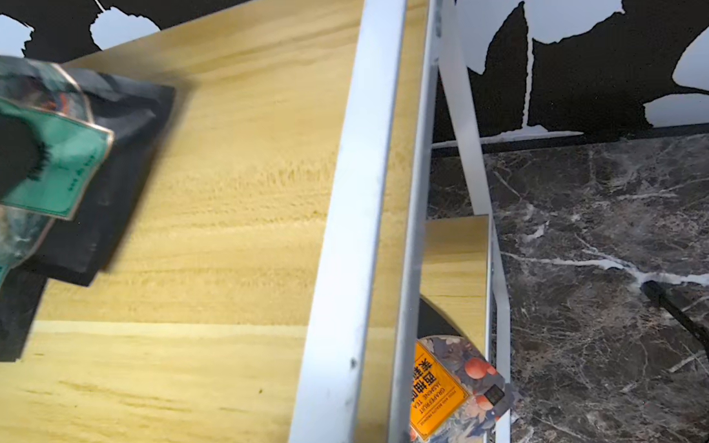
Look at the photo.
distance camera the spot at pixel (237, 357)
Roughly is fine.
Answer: 0.11 metres
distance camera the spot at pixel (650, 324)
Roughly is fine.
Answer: 0.38 metres
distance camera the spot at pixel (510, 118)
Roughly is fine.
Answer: 0.53 metres
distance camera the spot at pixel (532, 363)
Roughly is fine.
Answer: 0.40 metres
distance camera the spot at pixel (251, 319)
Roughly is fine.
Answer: 0.12 metres
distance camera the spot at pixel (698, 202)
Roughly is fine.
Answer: 0.42 metres
